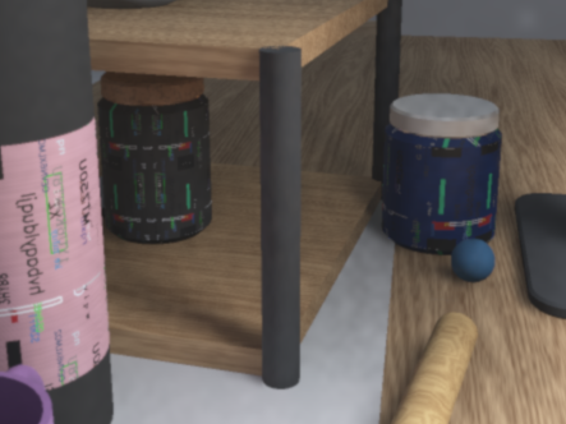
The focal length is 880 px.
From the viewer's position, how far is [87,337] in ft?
1.35

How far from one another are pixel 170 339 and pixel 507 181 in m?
0.42

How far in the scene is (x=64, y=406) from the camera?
411mm

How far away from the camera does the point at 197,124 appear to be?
0.60m

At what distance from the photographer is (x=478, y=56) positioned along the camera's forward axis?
138.8 centimetres

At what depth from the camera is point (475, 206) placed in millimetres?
628

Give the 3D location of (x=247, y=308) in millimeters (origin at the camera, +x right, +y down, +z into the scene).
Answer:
(-21, 57, 529)

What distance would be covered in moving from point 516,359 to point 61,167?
28.1 cm

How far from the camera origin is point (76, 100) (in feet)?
1.24

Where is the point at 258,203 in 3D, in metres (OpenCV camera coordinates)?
(-0.019, -0.007, 0.699)

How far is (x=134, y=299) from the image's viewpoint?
21.31 inches

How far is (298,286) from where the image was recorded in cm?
46.1
